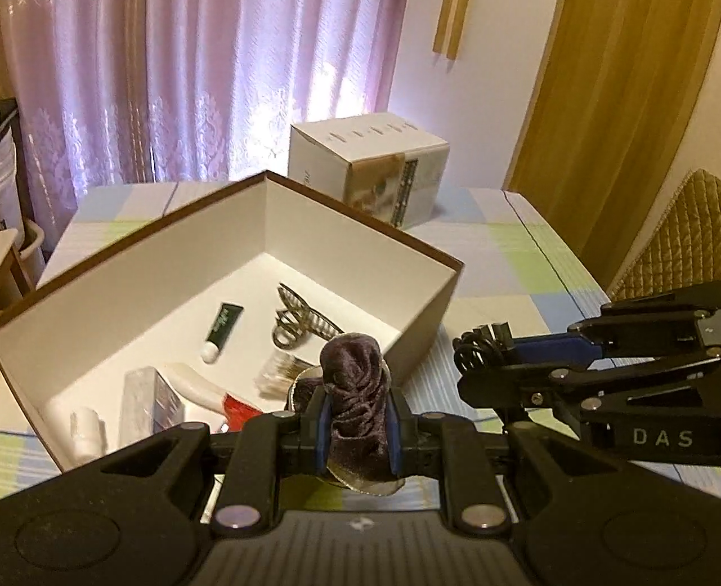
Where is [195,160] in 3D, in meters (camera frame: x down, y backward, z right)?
(-0.480, -1.388, -0.599)

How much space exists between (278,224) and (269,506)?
440mm

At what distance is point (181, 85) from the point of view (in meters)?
1.197

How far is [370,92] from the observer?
138.9 centimetres

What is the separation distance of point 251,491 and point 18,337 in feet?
1.056

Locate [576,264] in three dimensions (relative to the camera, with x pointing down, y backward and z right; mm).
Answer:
(-46, -622, 354)

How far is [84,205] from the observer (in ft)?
1.779

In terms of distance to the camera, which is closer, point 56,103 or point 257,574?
point 257,574

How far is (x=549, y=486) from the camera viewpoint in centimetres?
6.5

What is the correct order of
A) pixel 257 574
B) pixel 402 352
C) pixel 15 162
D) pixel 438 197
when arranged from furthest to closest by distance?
1. pixel 15 162
2. pixel 438 197
3. pixel 402 352
4. pixel 257 574

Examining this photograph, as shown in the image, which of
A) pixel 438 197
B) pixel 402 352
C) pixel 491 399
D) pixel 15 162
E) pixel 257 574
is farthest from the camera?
pixel 15 162

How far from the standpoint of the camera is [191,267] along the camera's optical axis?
41.9 centimetres

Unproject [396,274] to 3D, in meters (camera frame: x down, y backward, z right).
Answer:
(-0.018, -0.416, 0.036)

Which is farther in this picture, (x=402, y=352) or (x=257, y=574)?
(x=402, y=352)

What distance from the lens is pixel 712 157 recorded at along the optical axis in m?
0.687

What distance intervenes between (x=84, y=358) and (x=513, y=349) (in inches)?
14.43

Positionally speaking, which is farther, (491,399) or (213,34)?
(213,34)

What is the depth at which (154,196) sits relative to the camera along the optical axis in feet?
1.929

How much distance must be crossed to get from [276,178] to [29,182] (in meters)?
1.397

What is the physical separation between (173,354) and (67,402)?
0.120 metres

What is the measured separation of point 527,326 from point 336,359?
418 millimetres

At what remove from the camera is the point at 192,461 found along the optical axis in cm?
7.7

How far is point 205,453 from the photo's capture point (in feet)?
0.279
